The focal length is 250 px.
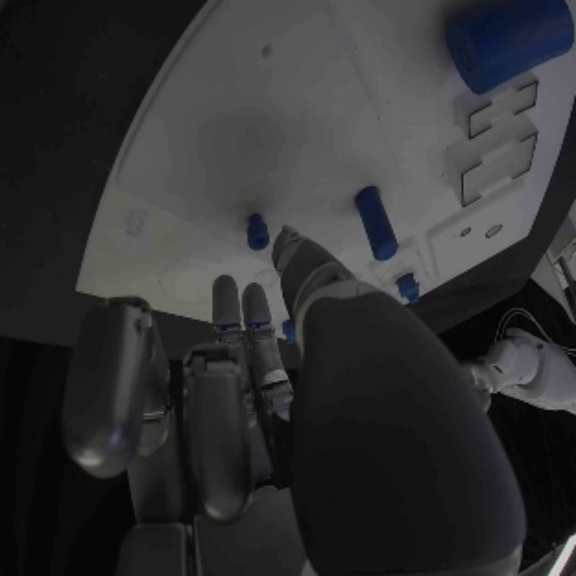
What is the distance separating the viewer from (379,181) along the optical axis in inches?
5.61

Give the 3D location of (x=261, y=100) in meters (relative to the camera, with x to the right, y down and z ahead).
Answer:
(-0.012, -0.063, 0.095)

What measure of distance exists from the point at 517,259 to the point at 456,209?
0.303 m

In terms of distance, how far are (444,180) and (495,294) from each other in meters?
0.517

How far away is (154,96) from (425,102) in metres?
0.135

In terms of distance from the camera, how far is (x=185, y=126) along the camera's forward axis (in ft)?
0.309

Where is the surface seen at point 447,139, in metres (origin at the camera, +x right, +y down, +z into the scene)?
(0.102, -0.084, 0.135)

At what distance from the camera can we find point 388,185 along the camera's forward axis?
14.6 cm

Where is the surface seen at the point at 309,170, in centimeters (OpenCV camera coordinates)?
(1.0, -5.0, 12.9)

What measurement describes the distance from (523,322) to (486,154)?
1327 mm

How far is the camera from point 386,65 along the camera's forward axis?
0.320 feet

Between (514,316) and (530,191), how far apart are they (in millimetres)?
1165

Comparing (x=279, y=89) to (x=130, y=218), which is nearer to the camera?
(x=279, y=89)

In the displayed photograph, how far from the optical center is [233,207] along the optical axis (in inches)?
5.34

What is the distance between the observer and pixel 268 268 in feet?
0.680

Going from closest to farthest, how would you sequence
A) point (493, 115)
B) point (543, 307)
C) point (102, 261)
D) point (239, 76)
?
point (239, 76), point (493, 115), point (102, 261), point (543, 307)

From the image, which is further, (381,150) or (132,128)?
(381,150)

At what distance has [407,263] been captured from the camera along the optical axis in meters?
0.245

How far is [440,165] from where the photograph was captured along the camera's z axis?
0.153m

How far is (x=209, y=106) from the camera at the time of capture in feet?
0.298

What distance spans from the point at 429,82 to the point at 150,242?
18.0cm

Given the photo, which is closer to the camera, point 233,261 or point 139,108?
point 139,108

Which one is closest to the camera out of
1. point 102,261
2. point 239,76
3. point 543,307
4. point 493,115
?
point 239,76
